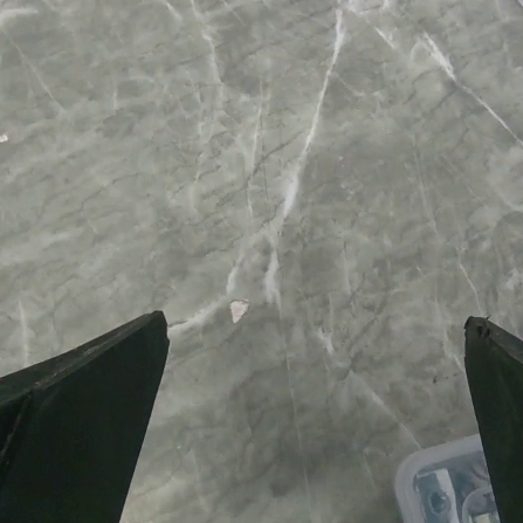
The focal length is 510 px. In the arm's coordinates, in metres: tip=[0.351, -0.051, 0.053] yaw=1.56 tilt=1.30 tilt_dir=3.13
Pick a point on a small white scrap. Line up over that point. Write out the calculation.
Small white scrap: at (238, 307)
Spot straight below the gripper: (314, 365)
Offset right in the image: about -0.030 m
Offset up in the image: about 0.023 m
Image right, in the arm's axes = (cos(yaw), sin(yaw)) = (cos(1.56), sin(1.56)) = (0.011, 1.000)
Image up, in the arm's axes = (-sin(yaw), cos(yaw)) = (-1.000, 0.011)
Move = offset right * image right + offset up * image up = -0.030 * (0.011, 1.000) + 0.023 * (-1.000, 0.011) = (-0.023, -0.030) m
New position = tip + move = (0.351, -0.051) + (-0.023, -0.030) = (0.328, -0.081) m
Distance to move = sqrt((-0.023)^2 + (-0.030)^2) = 0.038 m
Lined up to begin with (within 0.02 m)? 0.038 >= 0.02, so no
